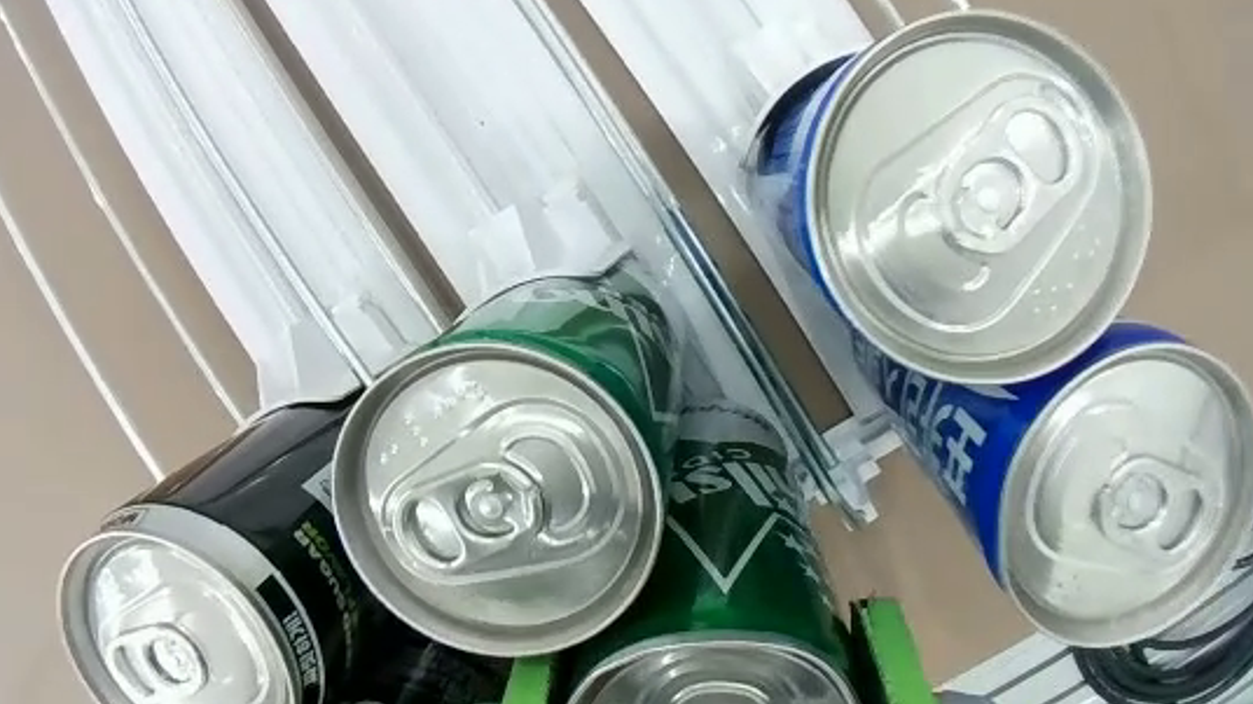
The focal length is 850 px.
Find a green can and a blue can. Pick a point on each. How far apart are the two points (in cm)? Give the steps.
Green can: pixel (501, 464), depth ≈ 12.2 cm
Blue can: pixel (1104, 475), depth ≈ 11.2 cm
Offset in the image plane ≈ 9.1 cm
Depth offset = 12.2 - 11.2 = 1.0 cm
Distance = sqrt(offset in the image plane^2 + depth offset^2) = sqrt(9.1^2 + 1.0^2) = 9.2 cm
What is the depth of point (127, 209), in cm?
27.0
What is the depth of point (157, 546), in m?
0.134
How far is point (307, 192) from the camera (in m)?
0.252
